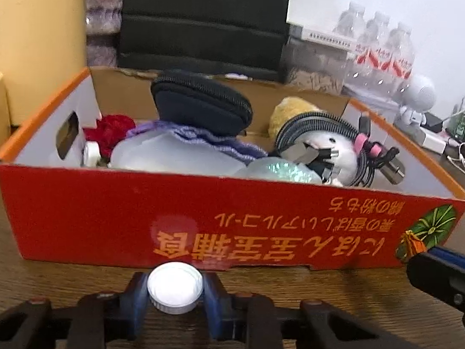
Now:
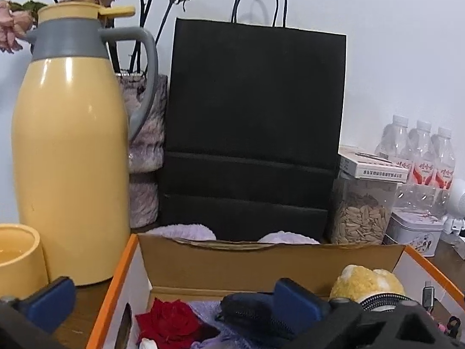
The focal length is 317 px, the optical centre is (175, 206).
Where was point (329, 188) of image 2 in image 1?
[278, 52]
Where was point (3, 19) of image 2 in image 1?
out of view
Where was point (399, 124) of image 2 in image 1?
[355, 10]
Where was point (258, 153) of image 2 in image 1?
[210, 16]
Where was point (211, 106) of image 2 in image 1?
out of view
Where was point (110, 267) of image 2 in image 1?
hidden
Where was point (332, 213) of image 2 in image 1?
[283, 77]
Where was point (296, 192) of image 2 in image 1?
[246, 53]
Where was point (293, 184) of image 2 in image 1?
[243, 46]
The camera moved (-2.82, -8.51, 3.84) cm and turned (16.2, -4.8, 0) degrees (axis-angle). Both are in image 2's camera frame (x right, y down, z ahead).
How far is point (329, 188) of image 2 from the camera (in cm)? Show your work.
Match in image 1: (278, 52)
Lens distortion: too large to triangulate
Depth by eye: about 42.4 cm
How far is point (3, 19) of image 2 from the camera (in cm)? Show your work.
Match in image 1: out of view, so can't triangulate
Depth by eye: about 29.2 cm
